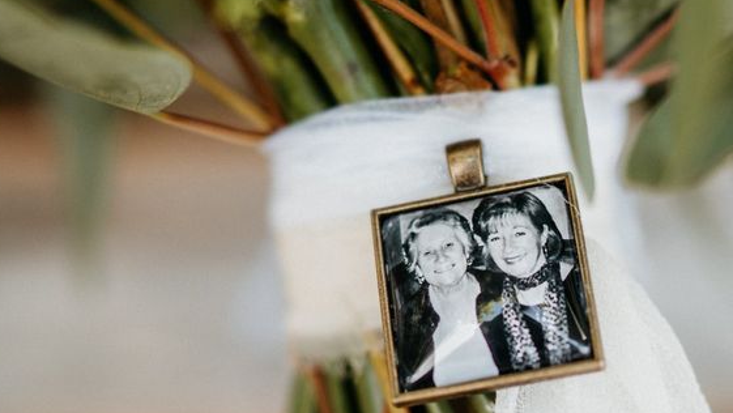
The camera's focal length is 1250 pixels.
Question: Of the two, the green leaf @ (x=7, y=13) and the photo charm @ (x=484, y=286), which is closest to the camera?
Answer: The green leaf

